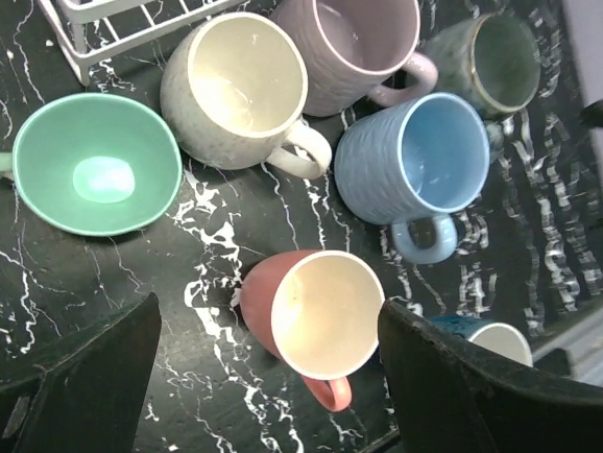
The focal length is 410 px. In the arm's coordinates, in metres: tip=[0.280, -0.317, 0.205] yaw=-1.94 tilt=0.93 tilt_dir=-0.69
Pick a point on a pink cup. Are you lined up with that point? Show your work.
Pink cup: pixel (311, 303)
Going straight down, the gripper lands at: (179, 275)
Error right in the image ≈ 0.100 m
Error up in the image ≈ -0.022 m
Image right, in the arm's axes = (cos(yaw), sin(yaw)) = (cos(-1.94), sin(-1.94)) = (-0.361, -0.933)
Image up, in the arm's axes = (-sin(yaw), cos(yaw)) = (0.933, -0.361)
Move = error right * image right + error up * image up = 0.100 * (-0.361, -0.933) + (-0.022) * (0.933, -0.361) = (-0.057, -0.085) m
Goal = tip + move = (0.280, -0.317) + (-0.057, -0.085) = (0.223, -0.402) m
Length of the move = sqrt((-0.057)^2 + (-0.085)^2) = 0.102 m
Lined up (within 0.02 m)? 0.102 >= 0.02, so no
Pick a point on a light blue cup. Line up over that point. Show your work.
Light blue cup: pixel (412, 161)
Going straight down, the gripper lands at: (179, 275)
Error right in the image ≈ 0.195 m
Error up in the image ≈ 0.099 m
Image right, in the arm's axes = (cos(yaw), sin(yaw)) = (cos(-1.94), sin(-1.94)) = (-0.361, -0.933)
Image up, in the arm's axes = (-sin(yaw), cos(yaw)) = (0.933, -0.361)
Move = error right * image right + error up * image up = 0.195 * (-0.361, -0.933) + 0.099 * (0.933, -0.361) = (0.022, -0.218) m
Goal = tip + move = (0.280, -0.317) + (0.022, -0.218) = (0.302, -0.535) m
Length of the move = sqrt(0.022^2 + (-0.218)^2) = 0.219 m
Lined up to begin with (within 0.02 m)? 0.219 >= 0.02, so no
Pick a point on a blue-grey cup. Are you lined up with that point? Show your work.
Blue-grey cup: pixel (501, 338)
Going straight down, the gripper lands at: (179, 275)
Error right in the image ≈ 0.234 m
Error up in the image ≈ -0.050 m
Image right, in the arm's axes = (cos(yaw), sin(yaw)) = (cos(-1.94), sin(-1.94)) = (-0.361, -0.933)
Image up, in the arm's axes = (-sin(yaw), cos(yaw)) = (0.933, -0.361)
Move = error right * image right + error up * image up = 0.234 * (-0.361, -0.933) + (-0.050) * (0.933, -0.361) = (-0.131, -0.200) m
Goal = tip + move = (0.280, -0.317) + (-0.131, -0.200) = (0.149, -0.517) m
Length of the move = sqrt((-0.131)^2 + (-0.200)^2) = 0.239 m
Lined up (within 0.02 m)? 0.239 >= 0.02, so no
